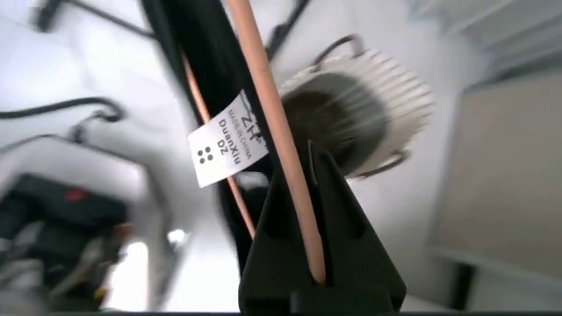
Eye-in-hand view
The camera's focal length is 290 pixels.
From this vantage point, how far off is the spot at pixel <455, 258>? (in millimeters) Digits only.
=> 1191
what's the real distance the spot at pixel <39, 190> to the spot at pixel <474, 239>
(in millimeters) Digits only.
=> 1506
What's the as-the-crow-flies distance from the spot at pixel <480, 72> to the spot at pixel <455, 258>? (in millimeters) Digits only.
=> 977
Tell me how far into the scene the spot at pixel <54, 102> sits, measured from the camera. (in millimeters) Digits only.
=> 940
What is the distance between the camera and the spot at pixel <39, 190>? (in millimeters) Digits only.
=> 723
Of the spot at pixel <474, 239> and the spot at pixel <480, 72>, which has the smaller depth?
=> spot at pixel <474, 239>
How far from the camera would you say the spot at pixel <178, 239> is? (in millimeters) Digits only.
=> 1029
